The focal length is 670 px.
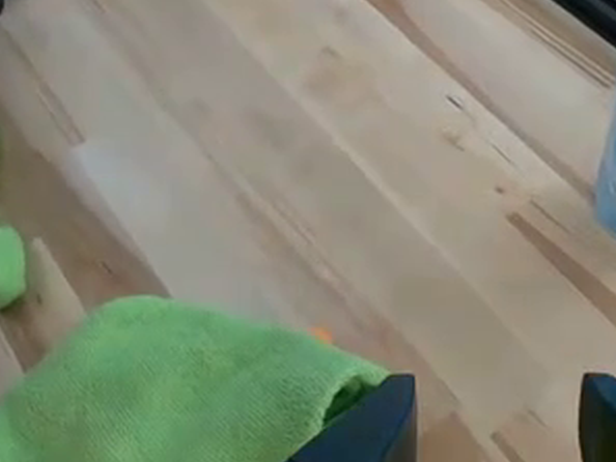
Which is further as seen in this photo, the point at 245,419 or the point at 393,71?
the point at 393,71

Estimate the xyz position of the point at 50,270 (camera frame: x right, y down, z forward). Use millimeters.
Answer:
(-151, 25, 441)

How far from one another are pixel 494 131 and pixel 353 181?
94 millimetres

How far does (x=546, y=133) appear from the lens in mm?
405

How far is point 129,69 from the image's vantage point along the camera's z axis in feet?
1.682

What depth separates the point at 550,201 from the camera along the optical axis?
1.248ft

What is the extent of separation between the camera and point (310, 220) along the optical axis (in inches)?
16.29

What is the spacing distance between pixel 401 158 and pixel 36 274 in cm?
23.1

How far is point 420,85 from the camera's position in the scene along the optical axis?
1.466 ft

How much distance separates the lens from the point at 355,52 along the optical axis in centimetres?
47.4

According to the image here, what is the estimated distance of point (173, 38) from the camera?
1.703 feet

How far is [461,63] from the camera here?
448 mm

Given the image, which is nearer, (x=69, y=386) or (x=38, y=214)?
(x=69, y=386)

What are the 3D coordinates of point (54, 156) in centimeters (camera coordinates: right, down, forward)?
(-16.1, -4.7, 48.7)

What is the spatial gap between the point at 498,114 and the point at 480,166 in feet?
0.136

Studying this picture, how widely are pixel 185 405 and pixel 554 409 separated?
18.0cm

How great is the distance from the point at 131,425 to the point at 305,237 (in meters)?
0.147

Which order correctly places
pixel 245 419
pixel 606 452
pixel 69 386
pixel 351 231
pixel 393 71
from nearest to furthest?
pixel 606 452, pixel 245 419, pixel 69 386, pixel 351 231, pixel 393 71

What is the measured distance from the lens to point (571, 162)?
390 millimetres

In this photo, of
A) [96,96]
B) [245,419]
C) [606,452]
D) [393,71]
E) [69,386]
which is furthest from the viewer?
[96,96]

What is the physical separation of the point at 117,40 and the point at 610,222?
373 mm

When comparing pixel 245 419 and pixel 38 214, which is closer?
pixel 245 419

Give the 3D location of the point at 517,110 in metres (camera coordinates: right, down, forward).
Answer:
(0.133, -0.077, 0.418)
